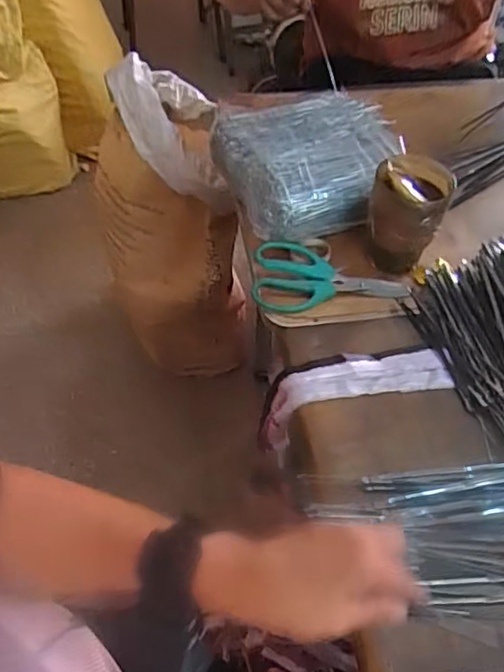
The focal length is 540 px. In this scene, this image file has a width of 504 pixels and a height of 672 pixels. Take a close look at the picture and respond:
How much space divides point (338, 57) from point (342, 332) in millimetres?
674

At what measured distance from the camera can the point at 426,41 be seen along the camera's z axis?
1082 mm

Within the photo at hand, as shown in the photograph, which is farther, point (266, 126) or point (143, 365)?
point (143, 365)

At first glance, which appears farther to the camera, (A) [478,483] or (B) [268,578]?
(A) [478,483]

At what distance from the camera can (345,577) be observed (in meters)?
0.296

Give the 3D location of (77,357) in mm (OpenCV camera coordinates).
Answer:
(-440, 71, 1397)

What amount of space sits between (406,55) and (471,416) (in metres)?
0.798

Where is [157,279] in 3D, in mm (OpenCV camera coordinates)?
(-197, -102, 1195)

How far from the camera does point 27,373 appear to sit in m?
1.394

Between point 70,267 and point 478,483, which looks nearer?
point 478,483

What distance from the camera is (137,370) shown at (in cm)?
136.6

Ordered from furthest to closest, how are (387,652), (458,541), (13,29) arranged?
(13,29) > (458,541) > (387,652)

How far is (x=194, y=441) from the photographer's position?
129.5 centimetres

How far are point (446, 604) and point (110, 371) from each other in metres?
1.086

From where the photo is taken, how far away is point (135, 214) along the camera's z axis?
112.9 centimetres

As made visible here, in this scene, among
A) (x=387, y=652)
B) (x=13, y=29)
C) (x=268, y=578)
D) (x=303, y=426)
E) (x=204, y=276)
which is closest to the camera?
(x=268, y=578)

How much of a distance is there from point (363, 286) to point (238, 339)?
0.702 m

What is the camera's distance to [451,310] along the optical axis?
0.621 meters

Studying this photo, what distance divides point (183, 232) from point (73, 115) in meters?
0.986

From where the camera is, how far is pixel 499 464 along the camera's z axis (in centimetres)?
49.8

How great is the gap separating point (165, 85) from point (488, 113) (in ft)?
2.196

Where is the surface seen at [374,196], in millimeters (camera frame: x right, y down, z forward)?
(141, -148, 655)

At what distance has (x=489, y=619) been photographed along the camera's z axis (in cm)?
40.5
